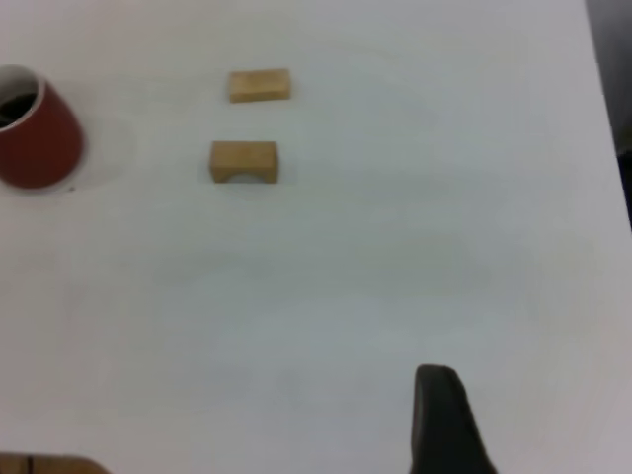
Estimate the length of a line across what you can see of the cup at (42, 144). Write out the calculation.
True span ≈ 10.7 cm
Edges: (42, 76), (42, 188)
Apparent span = 188 − 76 = 112 px
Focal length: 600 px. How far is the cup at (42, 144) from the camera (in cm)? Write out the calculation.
Depth = focal length × true span ÷ apparent span = 600 × 10.7 ÷ 112 = 57.3 cm
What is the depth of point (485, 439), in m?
0.462
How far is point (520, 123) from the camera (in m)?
0.604
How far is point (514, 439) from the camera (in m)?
0.461
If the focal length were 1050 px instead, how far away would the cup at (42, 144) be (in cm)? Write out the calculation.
Depth = focal length × true span ÷ apparent span = 1050 × 10.7 ÷ 112 = 100.3 cm
